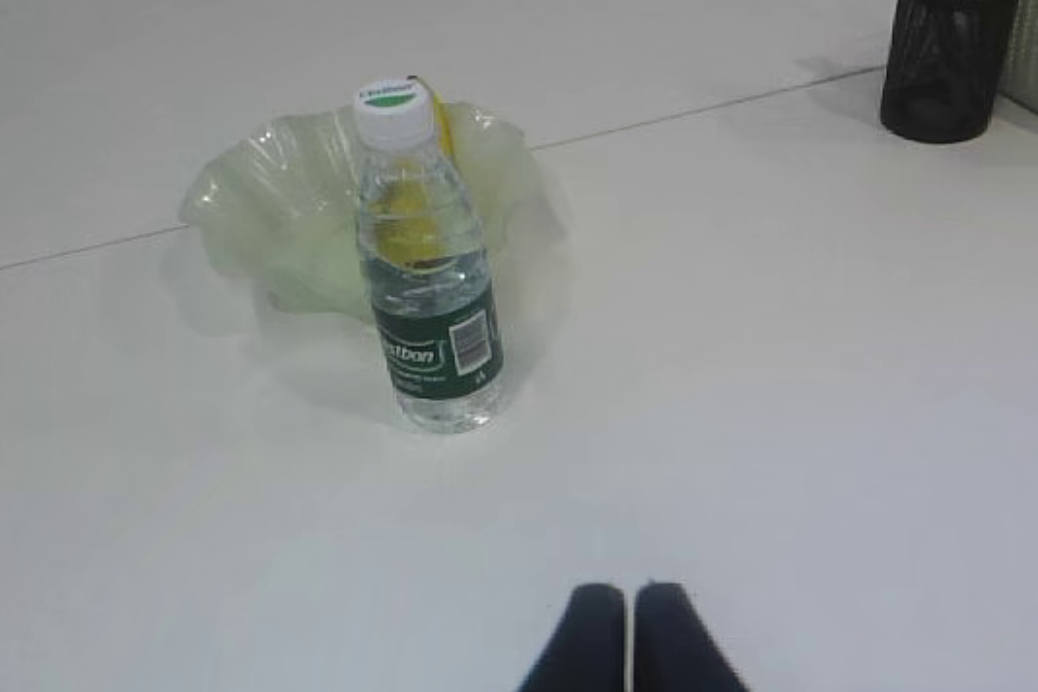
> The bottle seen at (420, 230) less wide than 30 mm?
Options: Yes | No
No
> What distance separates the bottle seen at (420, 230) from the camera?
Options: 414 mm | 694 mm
414 mm
